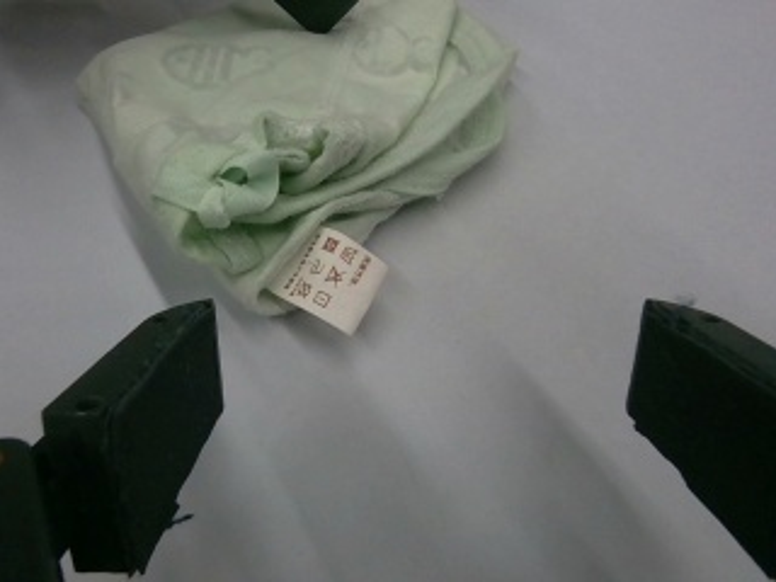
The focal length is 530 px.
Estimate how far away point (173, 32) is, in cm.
16.6
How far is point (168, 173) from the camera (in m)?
0.130
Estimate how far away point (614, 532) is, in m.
0.106
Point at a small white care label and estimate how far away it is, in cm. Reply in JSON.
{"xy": [331, 280], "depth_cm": 13.8}
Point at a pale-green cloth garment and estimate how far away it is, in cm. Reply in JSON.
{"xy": [282, 129], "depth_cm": 14.1}
